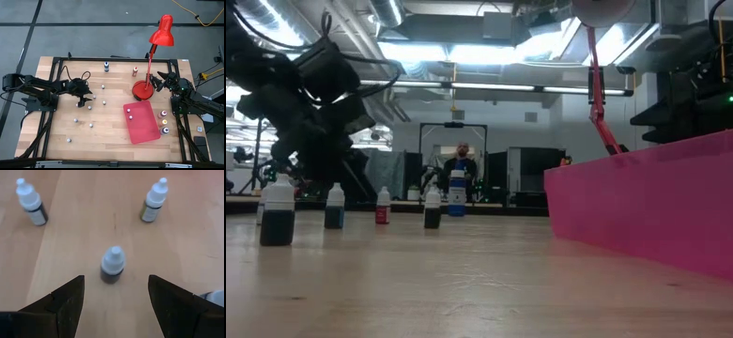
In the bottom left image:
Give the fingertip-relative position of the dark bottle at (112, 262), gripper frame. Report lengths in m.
left by 0.004, up by 0.014, forward by 0.003
